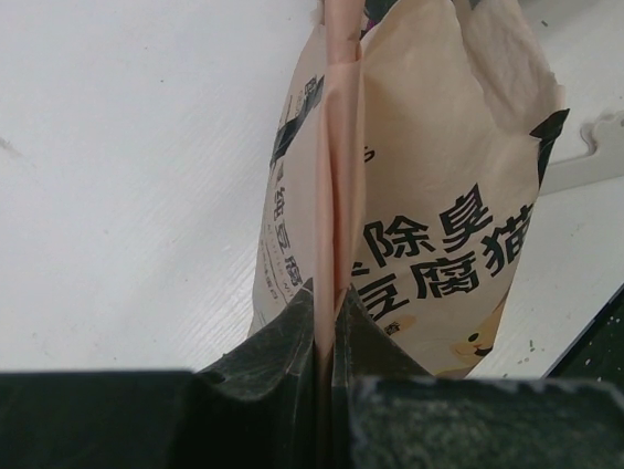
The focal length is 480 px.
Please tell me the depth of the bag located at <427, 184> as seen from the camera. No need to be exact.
15 centimetres
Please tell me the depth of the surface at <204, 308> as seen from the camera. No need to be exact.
37 centimetres
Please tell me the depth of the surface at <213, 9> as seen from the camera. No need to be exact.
39 centimetres
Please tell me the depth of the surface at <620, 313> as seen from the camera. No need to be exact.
33 centimetres
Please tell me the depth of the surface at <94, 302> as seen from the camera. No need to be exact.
38 centimetres
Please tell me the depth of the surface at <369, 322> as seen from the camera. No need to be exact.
10 centimetres
